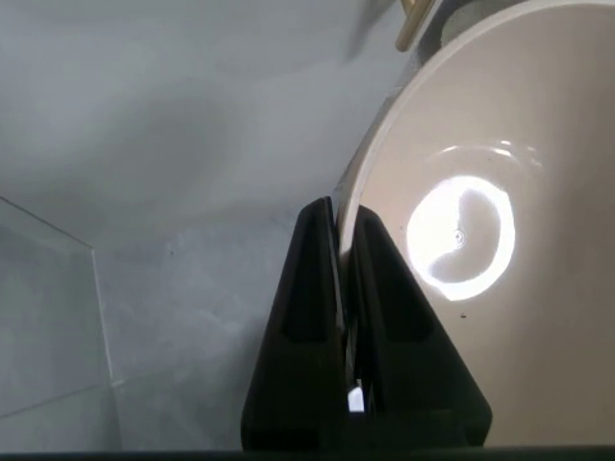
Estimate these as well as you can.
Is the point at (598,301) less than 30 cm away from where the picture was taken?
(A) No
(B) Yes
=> (B)
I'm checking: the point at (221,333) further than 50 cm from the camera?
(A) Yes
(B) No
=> (A)
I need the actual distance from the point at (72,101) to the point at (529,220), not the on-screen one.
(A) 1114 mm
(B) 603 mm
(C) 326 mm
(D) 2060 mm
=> (C)
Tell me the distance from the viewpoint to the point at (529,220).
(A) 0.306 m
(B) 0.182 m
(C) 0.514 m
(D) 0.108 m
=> (B)
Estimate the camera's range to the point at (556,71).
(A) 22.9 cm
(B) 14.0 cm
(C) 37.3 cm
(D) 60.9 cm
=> (B)
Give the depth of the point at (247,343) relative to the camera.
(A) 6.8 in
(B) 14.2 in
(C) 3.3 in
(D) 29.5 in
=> (D)
